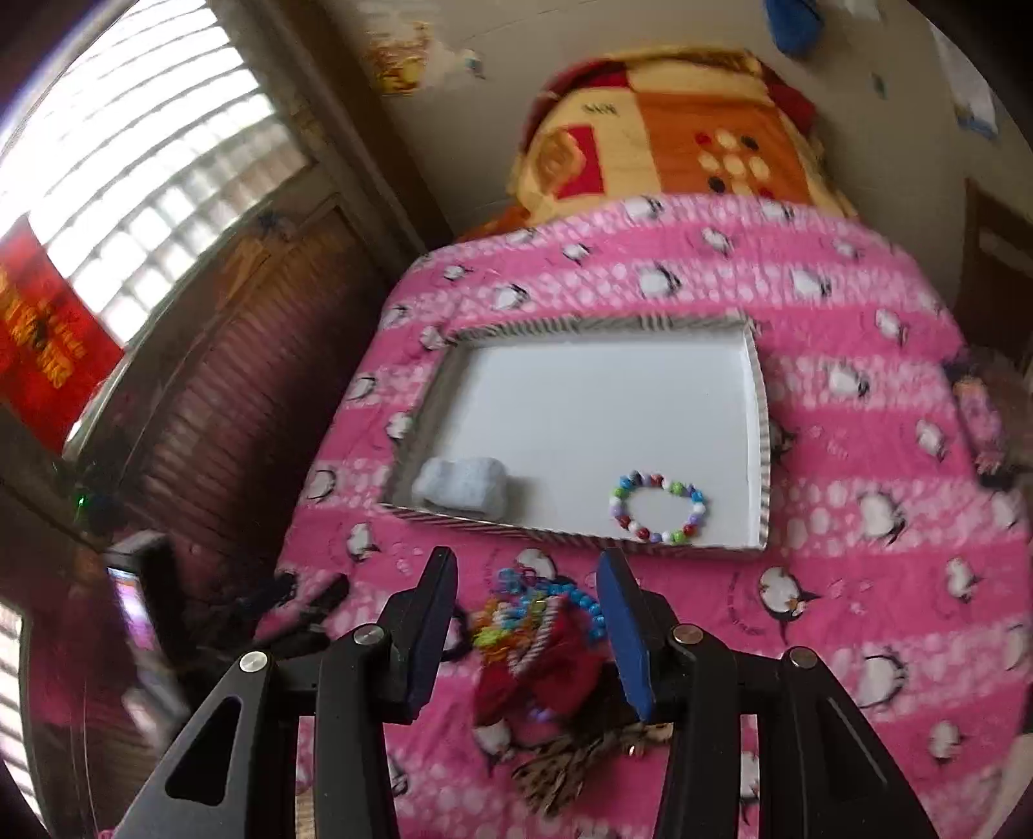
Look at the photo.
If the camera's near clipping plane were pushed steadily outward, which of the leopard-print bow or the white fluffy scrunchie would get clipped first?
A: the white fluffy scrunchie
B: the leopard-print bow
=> B
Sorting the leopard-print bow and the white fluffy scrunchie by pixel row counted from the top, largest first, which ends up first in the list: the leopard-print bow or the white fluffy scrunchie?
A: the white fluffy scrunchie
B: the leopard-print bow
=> B
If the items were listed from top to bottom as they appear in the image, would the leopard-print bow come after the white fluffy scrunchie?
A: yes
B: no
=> A
